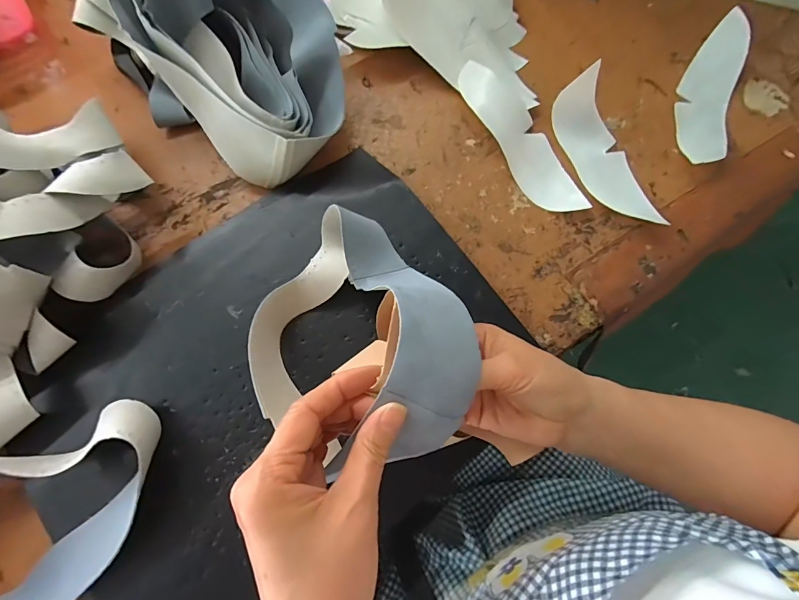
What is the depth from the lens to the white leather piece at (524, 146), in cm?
43.4
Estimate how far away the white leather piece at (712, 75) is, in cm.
44.0
